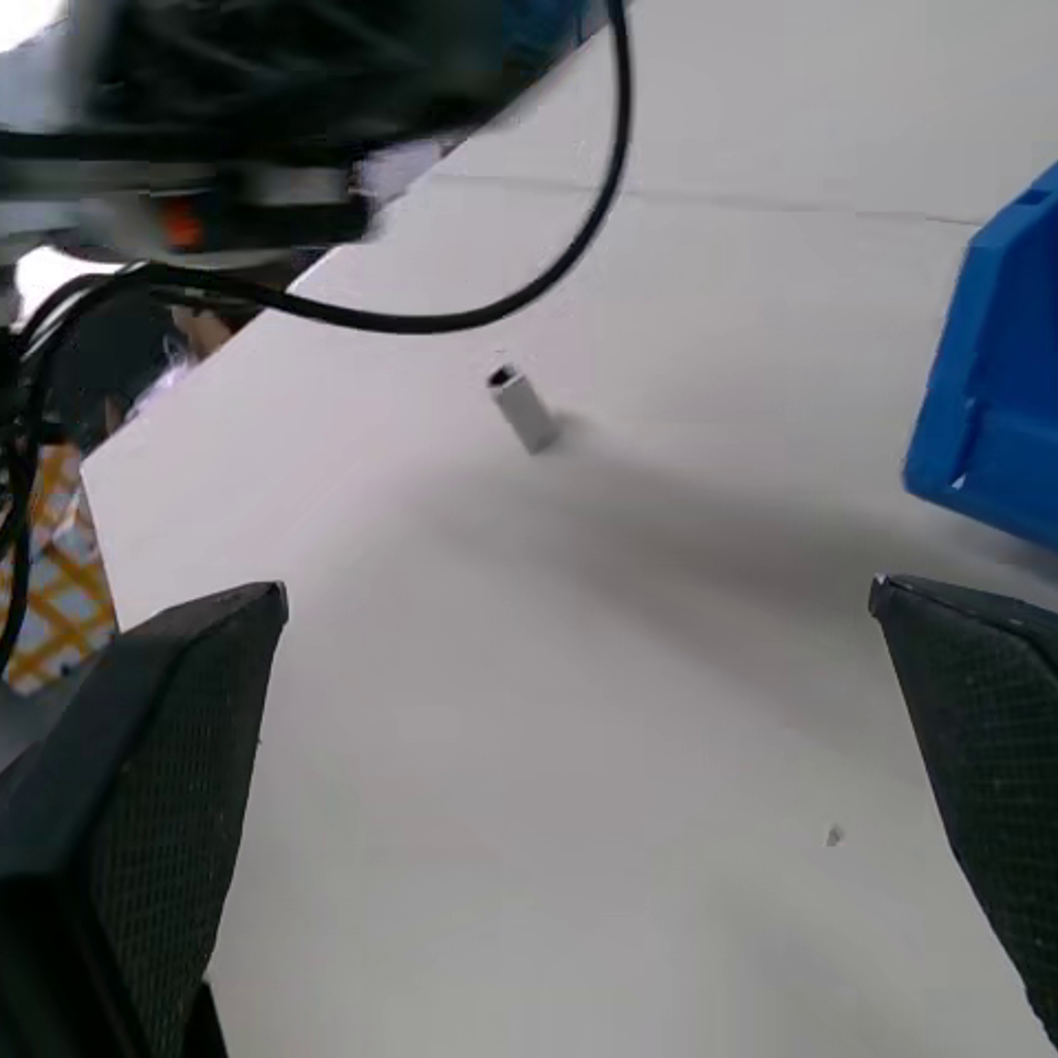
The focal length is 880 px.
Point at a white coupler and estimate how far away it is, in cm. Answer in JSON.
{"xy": [519, 408], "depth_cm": 36.1}
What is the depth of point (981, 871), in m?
0.079
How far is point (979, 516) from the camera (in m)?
0.201
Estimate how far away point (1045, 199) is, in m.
0.201
